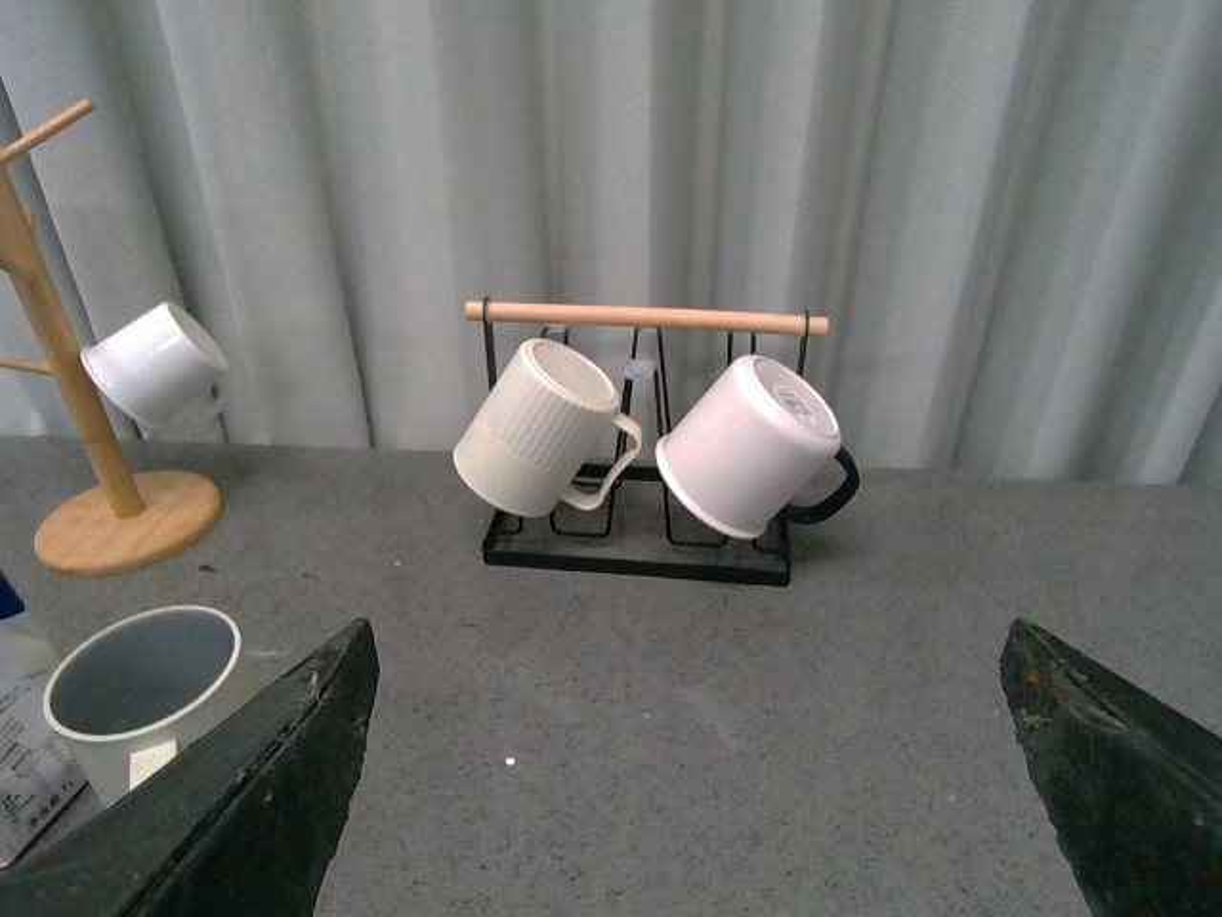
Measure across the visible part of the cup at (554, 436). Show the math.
Real span ≈ 11.4 cm
Endpoints: (504, 511), (599, 369)
Span in pixels = √((599 - 504)² + (511 - 369)²) = 171 px
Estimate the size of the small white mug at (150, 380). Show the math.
Real span ≈ 8.1 cm
Endpoints: (113, 402), (216, 344)
Span in pixels = √((216 - 113)² + (402 - 344)²) = 118 px
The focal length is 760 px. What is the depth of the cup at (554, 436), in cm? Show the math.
Distance = focal length · real span / span in pixels = 760 · 11.4 / 171 = 50.7 cm
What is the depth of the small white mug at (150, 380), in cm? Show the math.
Distance = focal length · real span / span in pixels = 760 · 8.1 / 118 = 52.2 cm
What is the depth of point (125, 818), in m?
0.064
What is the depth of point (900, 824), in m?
0.380
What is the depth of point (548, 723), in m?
0.437
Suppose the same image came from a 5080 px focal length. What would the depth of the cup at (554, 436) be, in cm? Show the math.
Distance = focal length · real span / span in pixels = 5080 · 11.4 / 171 = 338.7 cm
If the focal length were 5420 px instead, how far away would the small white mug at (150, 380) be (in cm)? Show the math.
Distance = focal length · real span / span in pixels = 5420 · 8.1 / 118 = 372.1 cm
